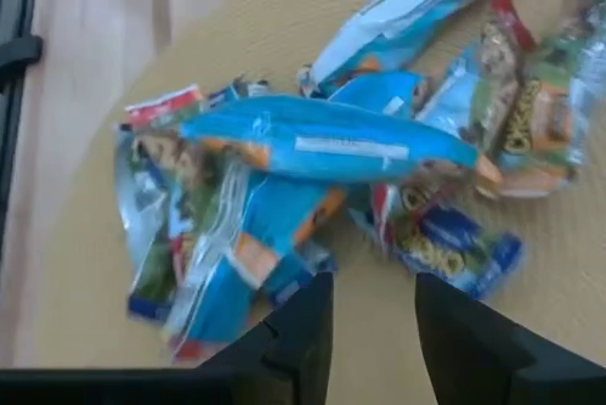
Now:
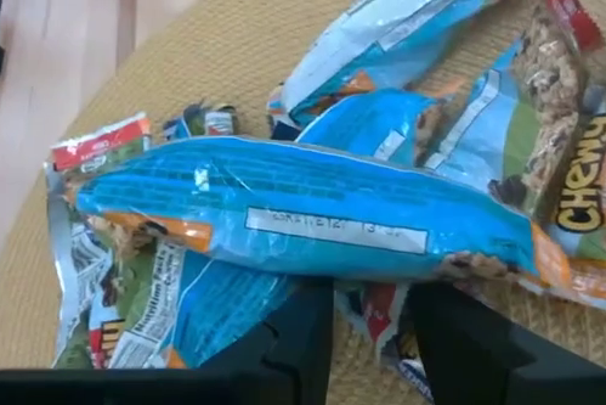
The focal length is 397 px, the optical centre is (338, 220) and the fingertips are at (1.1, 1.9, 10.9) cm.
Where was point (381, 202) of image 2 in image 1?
[385, 133]
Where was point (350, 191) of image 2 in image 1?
[365, 128]
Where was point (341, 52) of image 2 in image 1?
[356, 41]
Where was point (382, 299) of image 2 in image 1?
[381, 200]
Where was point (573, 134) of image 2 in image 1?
[515, 94]
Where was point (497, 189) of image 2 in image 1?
[464, 132]
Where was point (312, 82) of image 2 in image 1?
[335, 62]
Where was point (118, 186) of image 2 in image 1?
[209, 121]
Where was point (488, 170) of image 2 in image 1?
[459, 121]
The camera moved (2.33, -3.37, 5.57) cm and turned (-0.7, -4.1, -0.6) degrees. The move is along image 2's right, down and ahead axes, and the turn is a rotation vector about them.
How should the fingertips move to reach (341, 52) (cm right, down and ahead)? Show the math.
Same point in image 1: (356, 41)
Lens distortion: small
With the camera's turn undone = (356, 41) rotated by (0.7, 4.1, 0.6) degrees = (387, 34)
Parallax in x = 387 − 341 = 46 px
Pixels from centre = 387 − 338 = 49 px
Depth = (focal length × move right − pixels from centre × move ahead) / parallax = (397 × 2.33 − 49 × 5.57) / 46 = (925.01 − 272.93) / 46 = 652.08 / 46 = 14.2 cm
Right of the camera = (x − centre x) × depth / focal length = (341 − 338) × 14.2 / 397 = 0.1 cm
Down from the camera = (y − centre y) × depth / focal length = (52 − 220) × 14.2 / 397 = -6.0 cm
From the fingertips = (right, down, depth) − fingertips = (0.1, -6.0, 14.2) − (1.1, 1.9, 10.9) = (-1.0, -7.9, 3.3) cm
Between the fingers? no
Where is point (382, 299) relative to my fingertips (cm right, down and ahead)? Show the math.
Same point in image 1: (381, 200)
Lens distortion: small
With the camera's turn undone = (381, 200) rotated by (0.7, 4.1, 0.6) degrees = (410, 196)
Parallax in y = 196 − 299 = -103 px
Pixels from centre = 196 − 220 = -24 px
Depth = (focal length × move down − pixels from centre × move ahead) / parallax = (397 × (-3.37) − (-24) × 5.57) / (-103) = (-1337.89 − (-133.68)) / (-103) = -1204.21 / (-103) = 11.7 cm
Right of the camera = (x − centre x) × depth / focal length = (382 − 338) × 11.7 / 397 = 1.3 cm
Down from the camera = (y − centre y) × depth / focal length = (299 − 220) × 11.7 / 397 = 2.3 cm
From the fingertips = (right, down, depth) − fingertips = (1.3, 2.3, 11.7) − (1.1, 1.9, 10.9) = (0.2, 0.4, 0.8) cm
Between the fingers? maybe
